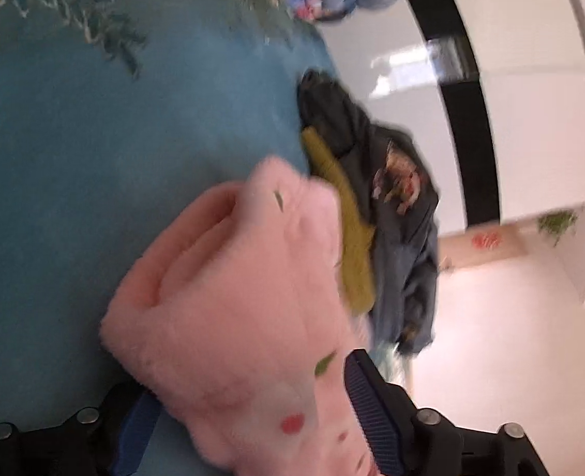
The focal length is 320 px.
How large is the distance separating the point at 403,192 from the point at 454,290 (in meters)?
3.025

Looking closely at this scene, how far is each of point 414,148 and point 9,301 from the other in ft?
1.690

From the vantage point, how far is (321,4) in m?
0.869

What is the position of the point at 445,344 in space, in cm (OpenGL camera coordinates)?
(142.7, -93.0, -257.2)

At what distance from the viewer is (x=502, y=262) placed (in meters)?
2.936

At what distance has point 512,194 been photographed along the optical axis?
1.808m

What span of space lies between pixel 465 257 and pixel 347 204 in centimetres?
335.8

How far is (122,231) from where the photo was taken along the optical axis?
118mm

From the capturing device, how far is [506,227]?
324.5 centimetres

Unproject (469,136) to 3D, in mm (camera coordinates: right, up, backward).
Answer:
(1101, 637, -1685)

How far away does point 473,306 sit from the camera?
2.739m

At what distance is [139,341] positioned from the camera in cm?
8.5

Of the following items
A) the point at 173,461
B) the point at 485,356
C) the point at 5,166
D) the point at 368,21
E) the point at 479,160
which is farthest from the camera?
the point at 485,356

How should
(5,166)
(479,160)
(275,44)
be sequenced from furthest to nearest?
(479,160)
(275,44)
(5,166)

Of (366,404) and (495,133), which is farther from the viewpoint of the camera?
(495,133)

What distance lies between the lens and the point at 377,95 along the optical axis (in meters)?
1.670

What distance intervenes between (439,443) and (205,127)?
0.710ft

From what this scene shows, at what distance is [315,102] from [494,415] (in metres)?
2.651

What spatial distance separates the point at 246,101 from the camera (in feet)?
0.967

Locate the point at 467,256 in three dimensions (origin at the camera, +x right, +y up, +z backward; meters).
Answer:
(1.977, -0.158, -3.204)

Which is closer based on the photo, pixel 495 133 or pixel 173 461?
pixel 173 461

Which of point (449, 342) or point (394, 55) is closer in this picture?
point (394, 55)

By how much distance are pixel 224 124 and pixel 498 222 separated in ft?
7.547
